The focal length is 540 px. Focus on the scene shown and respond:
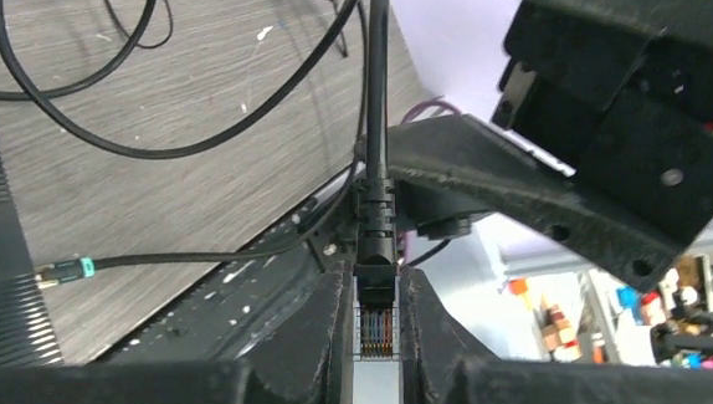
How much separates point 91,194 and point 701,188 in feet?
1.07

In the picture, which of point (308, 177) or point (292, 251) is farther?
point (308, 177)

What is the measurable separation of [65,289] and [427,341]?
0.955 feet

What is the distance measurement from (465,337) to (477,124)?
134mm

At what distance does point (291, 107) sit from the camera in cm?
51.7

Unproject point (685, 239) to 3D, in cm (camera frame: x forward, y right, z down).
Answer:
(18.5, 11.7, 1.3)

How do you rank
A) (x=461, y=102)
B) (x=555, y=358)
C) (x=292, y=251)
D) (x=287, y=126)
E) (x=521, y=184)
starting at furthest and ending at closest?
(x=555, y=358)
(x=461, y=102)
(x=287, y=126)
(x=292, y=251)
(x=521, y=184)

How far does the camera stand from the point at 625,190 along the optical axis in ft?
0.64

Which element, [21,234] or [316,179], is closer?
[21,234]

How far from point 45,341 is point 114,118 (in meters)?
0.15

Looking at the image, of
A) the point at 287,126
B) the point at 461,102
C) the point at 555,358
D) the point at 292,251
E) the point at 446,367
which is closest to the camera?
the point at 446,367

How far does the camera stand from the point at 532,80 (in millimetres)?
214

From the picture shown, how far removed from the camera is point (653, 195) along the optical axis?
188 mm

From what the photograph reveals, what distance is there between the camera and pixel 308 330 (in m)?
0.10

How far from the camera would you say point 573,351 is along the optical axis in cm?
96.6

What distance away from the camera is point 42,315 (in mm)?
280

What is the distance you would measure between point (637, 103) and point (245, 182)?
32.6 centimetres

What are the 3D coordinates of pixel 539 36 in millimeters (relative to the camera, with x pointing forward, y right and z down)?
(200, 69, -62)

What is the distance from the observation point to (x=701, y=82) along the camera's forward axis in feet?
0.59

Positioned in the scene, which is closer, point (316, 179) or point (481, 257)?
point (316, 179)

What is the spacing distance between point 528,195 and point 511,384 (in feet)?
0.52

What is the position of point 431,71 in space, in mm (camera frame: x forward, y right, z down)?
(784, 110, -190)

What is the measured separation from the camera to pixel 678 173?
18.1 cm
